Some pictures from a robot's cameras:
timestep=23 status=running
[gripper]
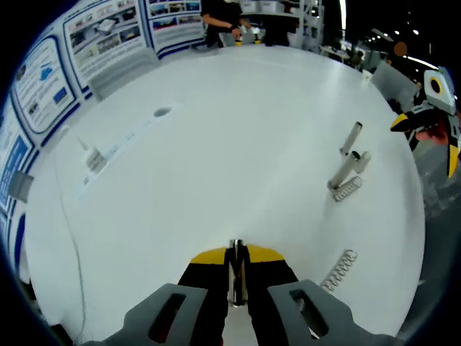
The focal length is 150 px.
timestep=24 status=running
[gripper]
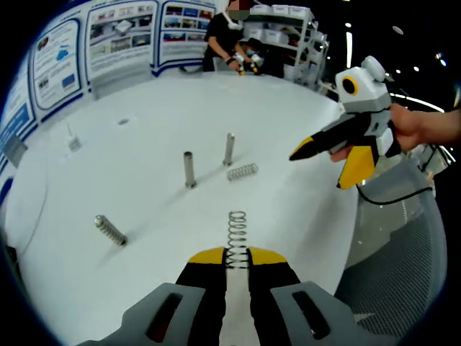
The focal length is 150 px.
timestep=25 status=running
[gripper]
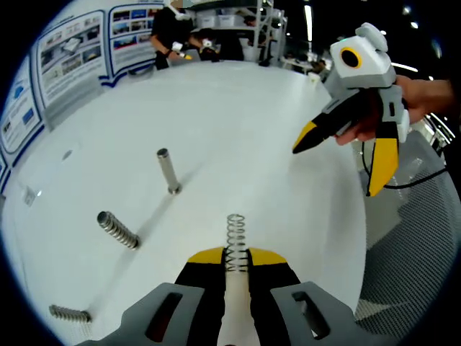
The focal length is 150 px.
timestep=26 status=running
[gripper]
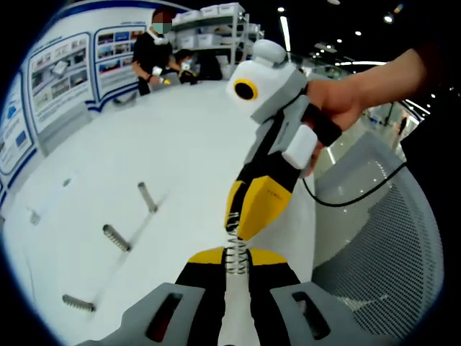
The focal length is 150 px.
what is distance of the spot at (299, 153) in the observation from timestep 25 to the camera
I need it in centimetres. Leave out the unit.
23.2
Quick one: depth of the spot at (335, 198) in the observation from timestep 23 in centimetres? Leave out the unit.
15.0
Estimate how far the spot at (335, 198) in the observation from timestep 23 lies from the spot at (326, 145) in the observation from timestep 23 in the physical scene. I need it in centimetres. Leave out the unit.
9.4
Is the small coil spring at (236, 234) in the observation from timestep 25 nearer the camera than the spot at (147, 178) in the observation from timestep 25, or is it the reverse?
small coil spring at (236, 234) in the observation from timestep 25
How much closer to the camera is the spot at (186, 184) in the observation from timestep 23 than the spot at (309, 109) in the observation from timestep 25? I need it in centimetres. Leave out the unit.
21.6
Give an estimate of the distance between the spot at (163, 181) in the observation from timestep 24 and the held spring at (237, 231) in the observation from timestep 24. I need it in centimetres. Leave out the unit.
13.4
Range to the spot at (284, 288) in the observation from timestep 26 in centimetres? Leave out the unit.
5.2
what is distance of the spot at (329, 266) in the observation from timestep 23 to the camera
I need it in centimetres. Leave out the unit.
11.0
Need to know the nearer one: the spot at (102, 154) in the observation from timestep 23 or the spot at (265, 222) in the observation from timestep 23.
spot at (265, 222) in the observation from timestep 23
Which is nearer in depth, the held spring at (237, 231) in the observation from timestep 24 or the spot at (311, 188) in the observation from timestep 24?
held spring at (237, 231) in the observation from timestep 24
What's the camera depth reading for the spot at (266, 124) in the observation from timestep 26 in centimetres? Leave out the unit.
16.7
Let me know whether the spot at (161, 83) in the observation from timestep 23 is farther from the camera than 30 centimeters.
Yes
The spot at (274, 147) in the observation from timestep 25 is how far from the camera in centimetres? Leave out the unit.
23.6
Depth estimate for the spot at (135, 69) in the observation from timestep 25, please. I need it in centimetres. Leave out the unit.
144.1
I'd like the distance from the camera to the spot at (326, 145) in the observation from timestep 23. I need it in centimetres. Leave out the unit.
20.2
